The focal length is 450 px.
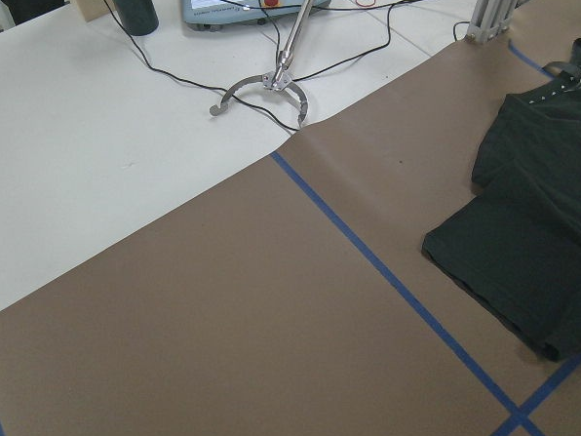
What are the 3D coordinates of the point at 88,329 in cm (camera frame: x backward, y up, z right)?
(-48.2, -11.7, -21.4)

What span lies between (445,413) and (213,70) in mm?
684

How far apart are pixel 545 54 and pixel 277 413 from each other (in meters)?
0.631

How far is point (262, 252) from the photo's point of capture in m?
0.519

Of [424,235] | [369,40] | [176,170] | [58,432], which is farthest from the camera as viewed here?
[369,40]

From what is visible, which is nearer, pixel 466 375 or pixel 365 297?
pixel 466 375

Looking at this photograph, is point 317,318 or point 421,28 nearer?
point 317,318

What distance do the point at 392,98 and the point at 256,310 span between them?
1.171ft

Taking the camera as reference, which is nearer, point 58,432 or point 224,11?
point 58,432

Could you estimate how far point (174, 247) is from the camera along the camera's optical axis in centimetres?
52.9

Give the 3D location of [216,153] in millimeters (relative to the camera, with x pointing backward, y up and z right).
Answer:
(-735, 104, -119)

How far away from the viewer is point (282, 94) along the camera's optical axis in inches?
31.55

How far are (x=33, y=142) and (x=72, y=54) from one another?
228 millimetres

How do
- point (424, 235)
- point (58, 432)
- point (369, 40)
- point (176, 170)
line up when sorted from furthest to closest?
1. point (369, 40)
2. point (176, 170)
3. point (424, 235)
4. point (58, 432)

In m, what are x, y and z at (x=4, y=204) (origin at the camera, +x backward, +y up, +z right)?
(-0.702, 0.021, -0.441)

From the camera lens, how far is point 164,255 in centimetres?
52.4

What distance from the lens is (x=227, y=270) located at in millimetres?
510

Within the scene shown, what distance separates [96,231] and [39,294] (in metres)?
0.173

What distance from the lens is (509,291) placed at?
0.478m

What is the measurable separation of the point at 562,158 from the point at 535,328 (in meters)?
0.232

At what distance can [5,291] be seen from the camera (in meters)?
0.623

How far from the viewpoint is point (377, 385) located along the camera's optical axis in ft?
1.434

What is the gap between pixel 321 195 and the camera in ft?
1.824
